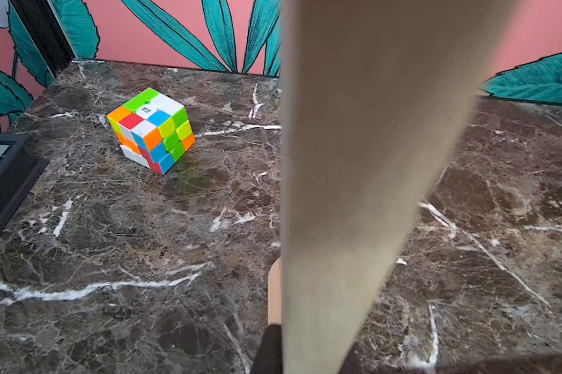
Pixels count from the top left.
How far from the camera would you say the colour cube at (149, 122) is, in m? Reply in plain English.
In this image, the depth of the colour cube at (149, 122) is roughly 0.323m.
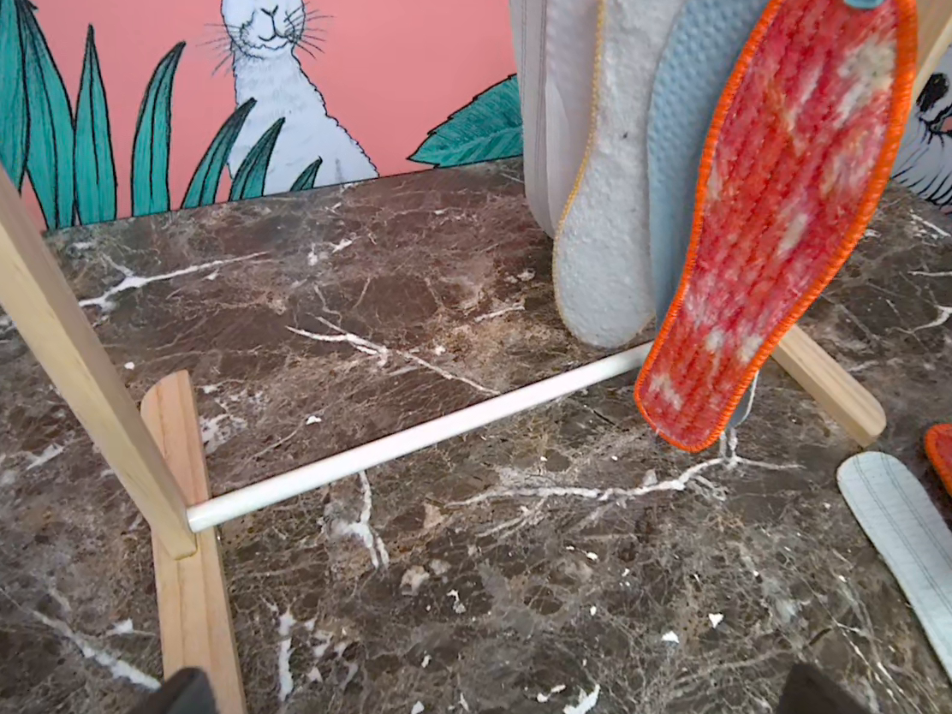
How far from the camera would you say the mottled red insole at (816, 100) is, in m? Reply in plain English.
In this image, the depth of the mottled red insole at (816, 100) is roughly 0.223m.
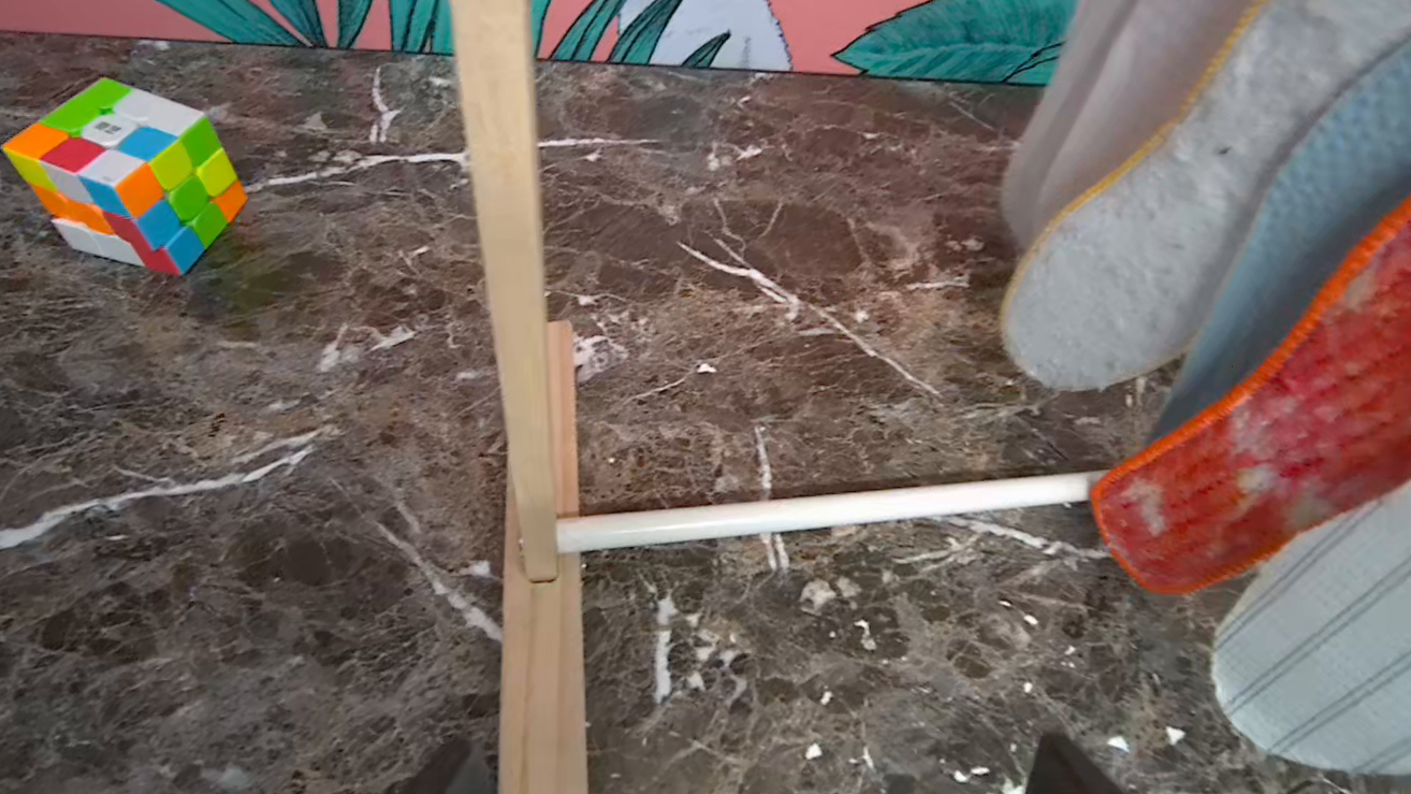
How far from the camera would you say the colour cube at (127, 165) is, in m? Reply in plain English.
In this image, the depth of the colour cube at (127, 165) is roughly 0.318m.
